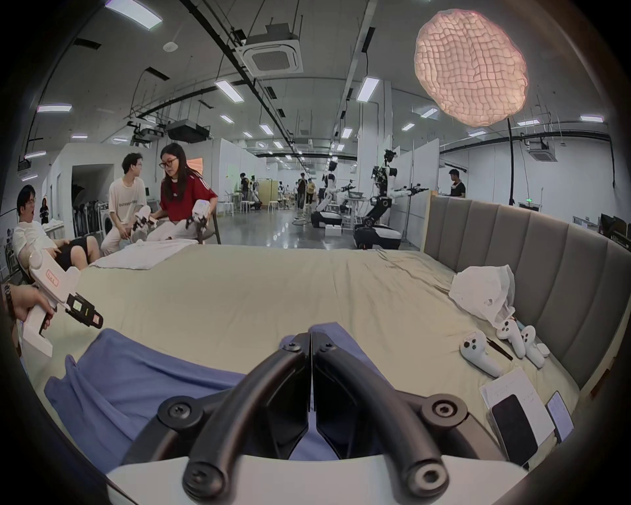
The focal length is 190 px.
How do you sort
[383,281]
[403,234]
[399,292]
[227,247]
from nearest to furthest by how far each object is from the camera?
[399,292], [383,281], [227,247], [403,234]

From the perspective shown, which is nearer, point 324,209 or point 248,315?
point 248,315

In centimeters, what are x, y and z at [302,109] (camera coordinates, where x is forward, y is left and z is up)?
(585.7, 52.3, 554.1)

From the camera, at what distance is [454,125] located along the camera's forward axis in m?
4.835

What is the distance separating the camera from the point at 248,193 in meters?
6.392

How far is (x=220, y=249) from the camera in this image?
0.936 metres

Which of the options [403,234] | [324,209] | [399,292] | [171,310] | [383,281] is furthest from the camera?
[324,209]

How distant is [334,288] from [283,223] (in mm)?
4185

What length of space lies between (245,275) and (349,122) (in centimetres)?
717.3

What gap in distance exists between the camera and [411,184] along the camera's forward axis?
300.6 centimetres

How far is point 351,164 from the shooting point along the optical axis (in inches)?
259.44

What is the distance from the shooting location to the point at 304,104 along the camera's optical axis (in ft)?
18.243

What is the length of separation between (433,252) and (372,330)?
76.1 centimetres

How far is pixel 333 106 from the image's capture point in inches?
218.06

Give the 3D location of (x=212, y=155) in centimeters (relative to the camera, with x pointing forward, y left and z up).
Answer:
(554.1, 375.6, 354.7)

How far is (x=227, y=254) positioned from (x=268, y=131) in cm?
752.1

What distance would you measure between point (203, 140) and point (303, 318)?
8023mm

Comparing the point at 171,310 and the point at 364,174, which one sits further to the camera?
the point at 364,174

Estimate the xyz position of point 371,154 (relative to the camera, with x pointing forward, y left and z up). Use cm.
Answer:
(527.7, -179.5, 315.8)

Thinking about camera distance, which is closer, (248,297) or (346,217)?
(248,297)

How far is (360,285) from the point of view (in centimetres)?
62.3

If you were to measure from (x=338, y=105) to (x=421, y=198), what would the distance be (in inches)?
213.94

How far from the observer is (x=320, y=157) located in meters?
6.649
